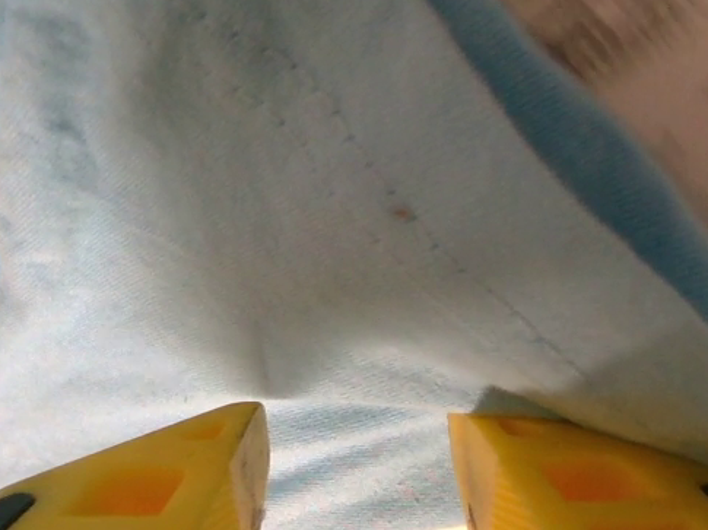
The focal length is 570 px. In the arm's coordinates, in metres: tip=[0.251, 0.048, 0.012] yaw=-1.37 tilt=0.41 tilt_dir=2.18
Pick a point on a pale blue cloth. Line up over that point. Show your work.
Pale blue cloth: pixel (226, 143)
Going straight down, the gripper lands at: (371, 413)
Offset right in the picture ≈ -0.021 m
Offset up in the picture ≈ 0.046 m
Picture right, in the arm's axes = (cos(yaw), sin(yaw)) = (cos(-1.37), sin(-1.37)) = (0.199, -0.980)
Picture up, in the arm's axes = (-sin(yaw), cos(yaw)) = (0.980, 0.199)
Move = offset right × picture right + offset up × picture up = -0.021 × (0.199, -0.980) + 0.046 × (0.980, 0.199) = (0.041, 0.030) m
New position = tip + move = (0.251, 0.048) + (0.041, 0.030) = (0.292, 0.078) m
Length of the move = √(0.041² + 0.030²) = 0.051 m
Lined up already (within 0.02 m)? 0.051 ≥ 0.02, so no
